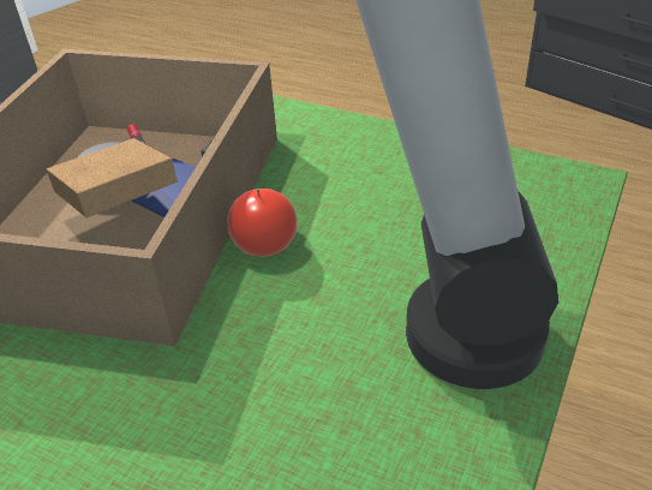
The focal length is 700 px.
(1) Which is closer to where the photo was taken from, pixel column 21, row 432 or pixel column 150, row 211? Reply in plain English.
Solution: Pretty sure it's pixel column 21, row 432.
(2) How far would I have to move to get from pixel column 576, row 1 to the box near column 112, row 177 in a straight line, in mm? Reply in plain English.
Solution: roughly 1893mm
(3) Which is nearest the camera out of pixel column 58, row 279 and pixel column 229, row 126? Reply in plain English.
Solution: Pixel column 58, row 279 is closest.
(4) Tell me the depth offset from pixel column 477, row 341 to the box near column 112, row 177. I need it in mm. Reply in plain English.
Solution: It's 164mm farther away.
